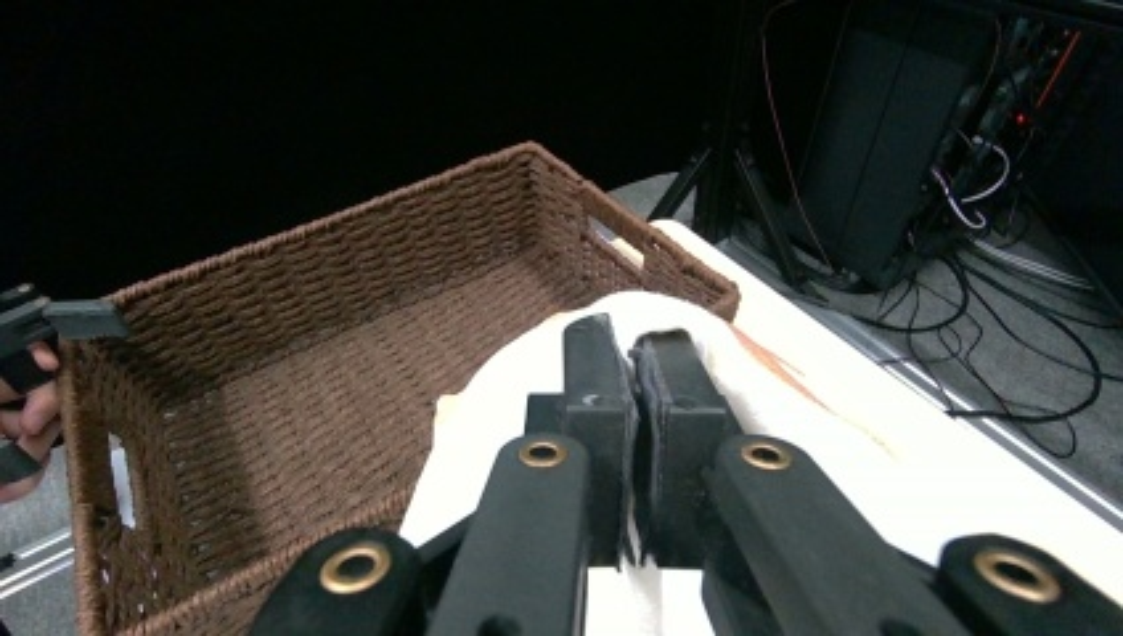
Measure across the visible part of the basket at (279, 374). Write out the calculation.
Real span ≈ 38.3 cm
Opposite edges: (74, 530), (597, 191)
Apparent span = √((597 - 74)² + (530 - 191)²) = 623 px
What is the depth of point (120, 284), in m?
0.982
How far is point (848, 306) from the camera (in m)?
1.451
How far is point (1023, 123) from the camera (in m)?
1.375
